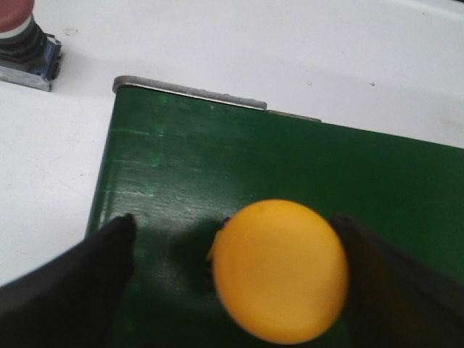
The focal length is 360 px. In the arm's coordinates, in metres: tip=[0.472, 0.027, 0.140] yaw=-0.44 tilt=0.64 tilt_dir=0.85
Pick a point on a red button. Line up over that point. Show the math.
Red button: at (15, 11)
Going straight down, the gripper lands at: (231, 260)
Error right in the picture ≈ -0.098 m
Error up in the picture ≈ 0.115 m
Picture right, in the arm's axes = (cos(yaw), sin(yaw)) = (cos(-0.44), sin(-0.44)) = (0.905, -0.426)
Picture up, in the arm's axes = (-sin(yaw), cos(yaw)) = (0.426, 0.905)
Move = error right × picture right + error up × picture up = -0.098 × (0.905, -0.426) + 0.115 × (0.426, 0.905) = (-0.040, 0.146) m
Target = tip + move = (0.472, 0.027) + (-0.040, 0.146) = (0.432, 0.173) m
Distance to move = √((-0.040)² + 0.146²) = 0.151 m
Lined up before moving (within 0.02 m)? 0.151 ≥ 0.02, so no
